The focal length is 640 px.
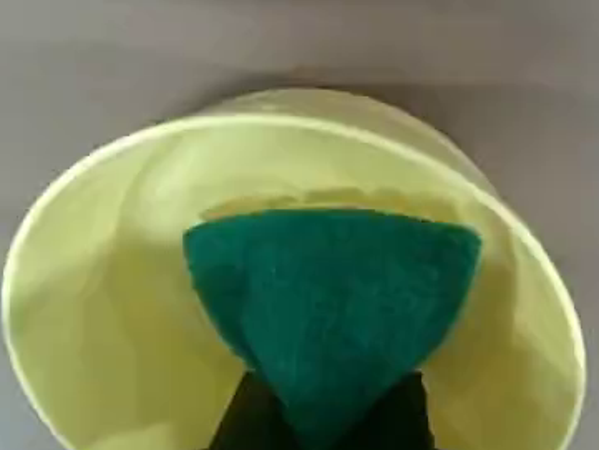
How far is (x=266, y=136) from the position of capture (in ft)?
0.49

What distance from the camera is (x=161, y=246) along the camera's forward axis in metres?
0.17

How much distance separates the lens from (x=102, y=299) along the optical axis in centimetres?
16.0

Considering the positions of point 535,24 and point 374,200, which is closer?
point 535,24

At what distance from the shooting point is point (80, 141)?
167 mm

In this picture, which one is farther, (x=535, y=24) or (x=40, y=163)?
(x=40, y=163)

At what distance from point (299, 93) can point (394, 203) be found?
0.04 m

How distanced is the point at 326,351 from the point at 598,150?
0.08 m

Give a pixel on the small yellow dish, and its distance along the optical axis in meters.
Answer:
(105, 279), 0.160 meters

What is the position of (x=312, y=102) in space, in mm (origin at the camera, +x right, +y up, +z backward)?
(3, 24, -124)

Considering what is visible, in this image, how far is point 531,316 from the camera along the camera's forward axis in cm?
13.8

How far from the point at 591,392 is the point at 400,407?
0.09 metres

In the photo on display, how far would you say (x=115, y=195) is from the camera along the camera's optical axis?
0.14 metres

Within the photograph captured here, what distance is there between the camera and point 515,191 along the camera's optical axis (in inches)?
6.01

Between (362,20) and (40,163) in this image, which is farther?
(40,163)

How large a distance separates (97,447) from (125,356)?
0.071ft

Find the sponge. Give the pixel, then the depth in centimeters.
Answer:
[331,298], 13.0 centimeters

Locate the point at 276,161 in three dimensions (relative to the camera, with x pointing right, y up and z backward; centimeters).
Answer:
(-0.5, 1.5, -15.4)

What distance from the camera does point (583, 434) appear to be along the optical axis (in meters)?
0.19
